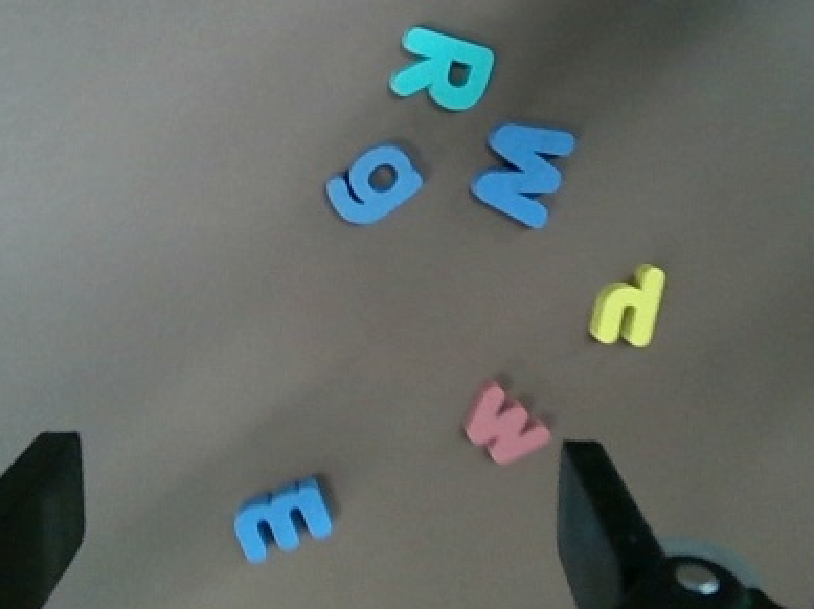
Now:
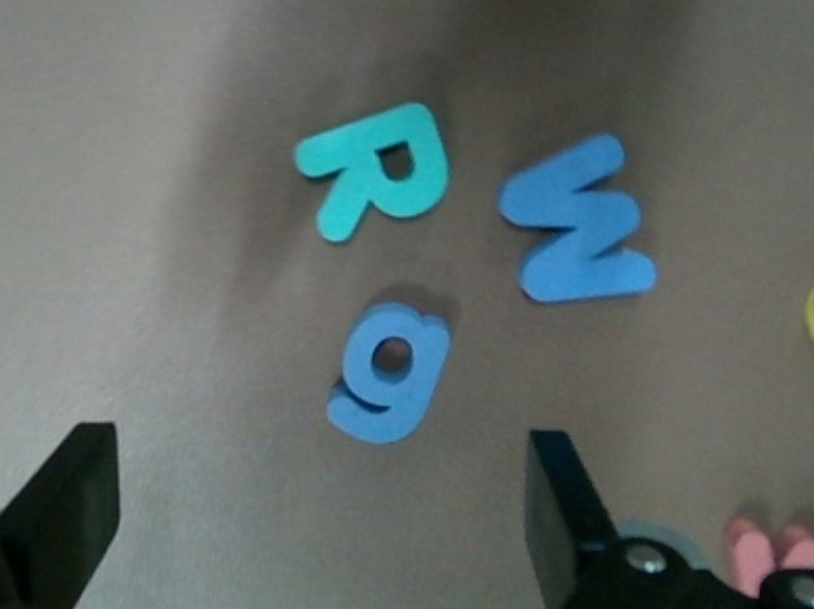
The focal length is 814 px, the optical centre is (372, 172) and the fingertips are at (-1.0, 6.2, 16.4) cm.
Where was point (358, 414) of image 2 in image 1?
[345, 196]
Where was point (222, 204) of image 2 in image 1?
[344, 31]
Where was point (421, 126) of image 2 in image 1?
[484, 63]
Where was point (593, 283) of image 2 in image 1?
[510, 206]
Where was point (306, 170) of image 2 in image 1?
[406, 45]
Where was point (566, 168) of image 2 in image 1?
[539, 137]
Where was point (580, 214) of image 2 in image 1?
[530, 166]
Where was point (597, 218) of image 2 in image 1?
[536, 174]
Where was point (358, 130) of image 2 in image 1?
[450, 43]
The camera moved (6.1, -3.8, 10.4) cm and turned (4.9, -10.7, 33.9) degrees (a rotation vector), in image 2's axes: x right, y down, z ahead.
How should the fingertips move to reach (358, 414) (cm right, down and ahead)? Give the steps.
Same point in image 1: (345, 196)
Lens distortion: small
Without the rotation = (345, 196) rotated by (-4.9, 10.7, -33.9) degrees = (528, 230)
Parallax in y = 230 - 414 = -184 px
Pixels from centre = 230 - 172 = 58 px
Depth = (focal length · move down - pixels from centre · move ahead) / parallax = (814 · (-3.8) - 58 · 10.4) / (-184) = (-3093.2 - 603.2) / (-184) = -3696.4 / (-184) = 20.1 cm
Right of the camera = (x - centre x) · depth / focal length = (358 - 372) · 20.1 / 814 = -0.3 cm
Down from the camera = (y - centre y) · depth / focal length = (414 - 172) · 20.1 / 814 = 6.0 cm
Offset = (right, down, depth) - fingertips = (-0.3, 6.0, 20.1) - (-1.0, 6.2, 16.4) = (0.7, -0.2, 3.7) cm
Would the fingertips close on that exact spot? no
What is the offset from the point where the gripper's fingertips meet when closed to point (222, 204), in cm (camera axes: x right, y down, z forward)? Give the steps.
Same point in image 1: (344, 31)
Lens distortion: small
Without the rotation = (344, 31) rotated by (-4.9, 10.7, -33.9) degrees = (434, 93)
Parallax in x = 434 - 222 = 212 px
Pixels from centre = 434 - 372 = 62 px
Depth = (focal length · move right - pixels from centre · move ahead) / parallax = (814 · 6.1 - 62 · 10.4) / 212 = (4965.4 - 644.8) / 212 = 4320.6 / 212 = 20.4 cm
Right of the camera = (x - centre x) · depth / focal length = (222 - 372) · 20.4 / 814 = -3.8 cm
Down from the camera = (y - centre y) · depth / focal length = (204 - 172) · 20.4 / 814 = 0.8 cm
Offset = (right, down, depth) - fingertips = (-3.8, 0.8, 20.4) - (-1.0, 6.2, 16.4) = (-2.8, -5.4, 4.0) cm
Would the fingertips close on that exact spot? no
